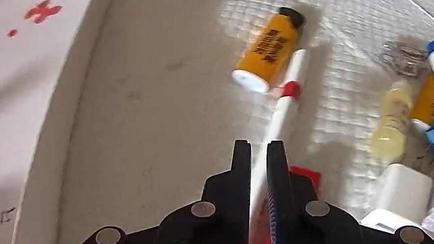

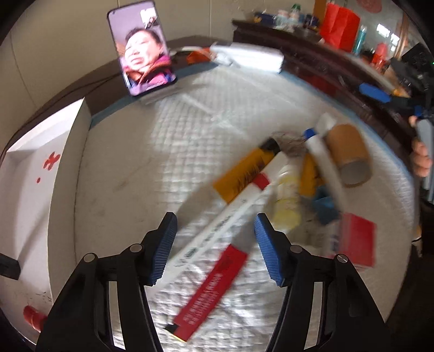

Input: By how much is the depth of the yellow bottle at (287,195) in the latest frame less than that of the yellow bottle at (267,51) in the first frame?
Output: 8.2 cm
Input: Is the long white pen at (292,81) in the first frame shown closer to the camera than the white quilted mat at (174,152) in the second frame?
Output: no
